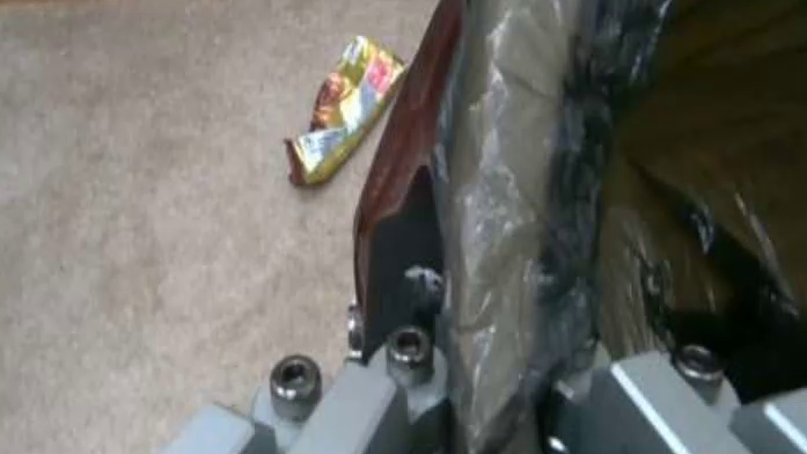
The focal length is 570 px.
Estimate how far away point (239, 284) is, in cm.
54.5
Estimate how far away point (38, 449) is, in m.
0.461
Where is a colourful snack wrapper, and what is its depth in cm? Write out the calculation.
Position in the image: (354, 93)
Edge pixels: (296, 183), (384, 49)
Size in pixels = sqrt((384 - 296)^2 + (183 - 49)^2) = 160 px
Physical size: about 18.2 cm
Distance from the camera = focal length * physical size / size in pixels = 570 * 18.2 / 160 = 64.8 cm
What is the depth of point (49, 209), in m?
0.615
